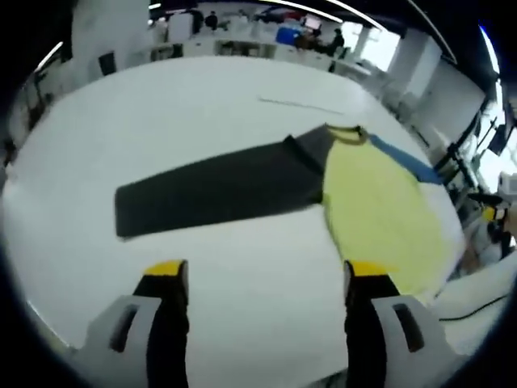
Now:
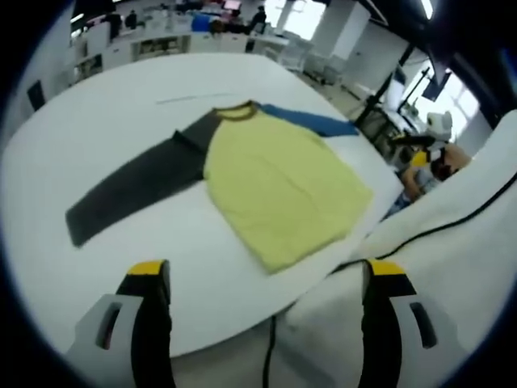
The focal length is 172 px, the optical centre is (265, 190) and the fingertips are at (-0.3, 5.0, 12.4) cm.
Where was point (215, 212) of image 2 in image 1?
[331, 246]
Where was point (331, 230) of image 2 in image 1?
[417, 284]
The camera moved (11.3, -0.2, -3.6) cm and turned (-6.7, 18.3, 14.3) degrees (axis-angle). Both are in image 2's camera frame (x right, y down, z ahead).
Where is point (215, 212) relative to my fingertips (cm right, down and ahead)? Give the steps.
In image 1: (331, 246)
Lens distortion: too large to triangulate
Depth ≈ 27.1 cm
Right of the camera ≈ -8.1 cm
Down from the camera ≈ 3.6 cm
From the fingertips = (right, down, depth) - fingertips = (-8.1, 3.6, 27.1) - (-0.3, 5.0, 12.4) = (-7.8, -1.4, 14.7) cm
If I closed now, would that point be between the fingertips? no
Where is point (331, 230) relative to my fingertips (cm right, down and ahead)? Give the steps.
In image 1: (417, 284)
Lens distortion: too large to triangulate
Depth ≈ 31.7 cm
Right of the camera ≈ 13.2 cm
Down from the camera ≈ 8.1 cm
From the fingertips = (right, down, depth) - fingertips = (13.2, 8.1, 31.7) - (-0.3, 5.0, 12.4) = (13.5, 3.1, 19.3) cm
If I closed now, would that point be between the fingertips? no
